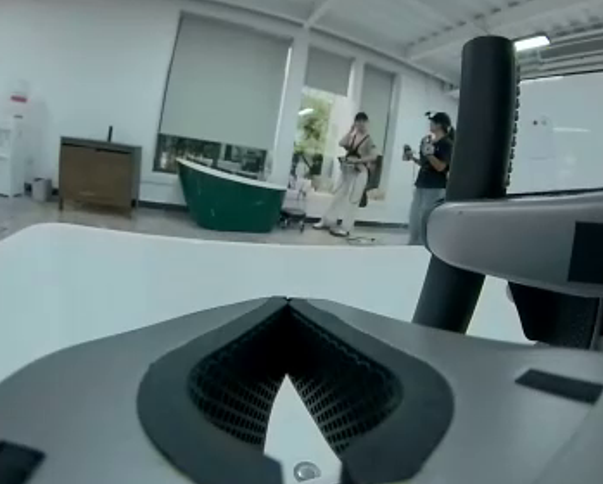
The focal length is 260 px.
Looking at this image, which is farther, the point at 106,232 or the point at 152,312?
the point at 106,232

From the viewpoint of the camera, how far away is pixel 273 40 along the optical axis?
271.7 centimetres

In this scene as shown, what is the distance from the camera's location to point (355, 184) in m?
2.961

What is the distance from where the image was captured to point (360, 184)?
9.683 ft

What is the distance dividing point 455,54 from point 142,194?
15.648ft

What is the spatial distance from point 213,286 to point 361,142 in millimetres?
2688

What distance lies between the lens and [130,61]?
2.138 meters

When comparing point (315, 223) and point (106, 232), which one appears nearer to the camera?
point (106, 232)

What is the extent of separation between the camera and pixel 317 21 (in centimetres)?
253.0

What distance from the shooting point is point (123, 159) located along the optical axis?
83.13 inches

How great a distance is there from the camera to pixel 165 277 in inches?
20.78

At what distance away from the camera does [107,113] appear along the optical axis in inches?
89.34

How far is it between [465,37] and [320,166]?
258.4 cm

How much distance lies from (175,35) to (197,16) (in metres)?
0.396

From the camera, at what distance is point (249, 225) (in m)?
2.729

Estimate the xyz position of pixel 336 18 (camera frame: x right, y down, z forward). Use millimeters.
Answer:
(511, -2866, 2575)

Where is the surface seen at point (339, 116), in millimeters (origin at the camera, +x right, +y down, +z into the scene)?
(577, -1787, 3447)

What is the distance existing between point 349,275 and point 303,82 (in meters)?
3.192

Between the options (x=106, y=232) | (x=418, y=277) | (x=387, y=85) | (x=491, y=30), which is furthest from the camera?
(x=387, y=85)

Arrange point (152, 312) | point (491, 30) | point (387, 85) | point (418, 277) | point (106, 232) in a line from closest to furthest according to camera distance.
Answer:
1. point (152, 312)
2. point (106, 232)
3. point (418, 277)
4. point (491, 30)
5. point (387, 85)

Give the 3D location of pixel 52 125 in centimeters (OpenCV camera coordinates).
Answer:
(-286.5, -115.5, 203.1)

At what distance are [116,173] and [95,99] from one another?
107.2 cm

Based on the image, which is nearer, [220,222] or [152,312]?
[152,312]
